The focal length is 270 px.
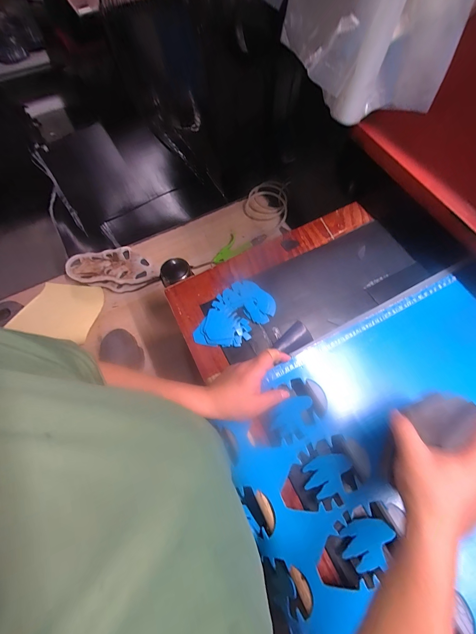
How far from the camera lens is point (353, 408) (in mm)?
380

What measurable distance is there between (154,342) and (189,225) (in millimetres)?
408

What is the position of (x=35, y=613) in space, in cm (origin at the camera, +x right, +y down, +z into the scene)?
(-9.2, 13.5, 12.2)

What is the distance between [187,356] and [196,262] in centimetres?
32.6

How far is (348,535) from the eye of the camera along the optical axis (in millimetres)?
351

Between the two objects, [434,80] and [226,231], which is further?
[226,231]

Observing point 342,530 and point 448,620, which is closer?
point 448,620

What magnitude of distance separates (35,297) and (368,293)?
0.926 meters

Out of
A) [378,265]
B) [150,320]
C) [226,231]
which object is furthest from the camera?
[226,231]

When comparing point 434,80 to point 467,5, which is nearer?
point 467,5

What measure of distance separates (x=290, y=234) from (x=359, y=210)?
0.162m

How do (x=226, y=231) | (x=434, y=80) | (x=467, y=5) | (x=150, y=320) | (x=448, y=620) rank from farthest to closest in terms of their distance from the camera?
(x=226, y=231)
(x=150, y=320)
(x=434, y=80)
(x=467, y=5)
(x=448, y=620)

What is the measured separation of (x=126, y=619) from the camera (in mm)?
143

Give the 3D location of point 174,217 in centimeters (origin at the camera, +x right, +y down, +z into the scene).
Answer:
(-26.8, -41.9, 112.9)

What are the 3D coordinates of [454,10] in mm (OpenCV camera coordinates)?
(213, -301, 262)

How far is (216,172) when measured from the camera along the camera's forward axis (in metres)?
1.202

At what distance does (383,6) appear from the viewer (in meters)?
0.254

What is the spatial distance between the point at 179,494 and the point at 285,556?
23.4 cm

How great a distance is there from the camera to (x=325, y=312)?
476 mm

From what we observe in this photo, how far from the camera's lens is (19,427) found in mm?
165

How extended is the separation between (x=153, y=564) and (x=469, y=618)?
1.232ft

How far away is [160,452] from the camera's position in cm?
21.9

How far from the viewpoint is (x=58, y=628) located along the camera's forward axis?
4.87 inches
